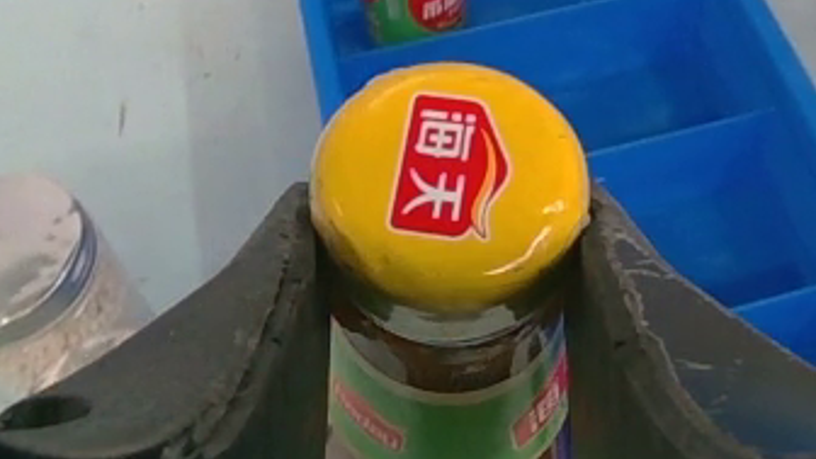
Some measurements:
Give your best guess for how wide the yellow cap at (450, 176) is. Report lengths in centimeters. 3.1
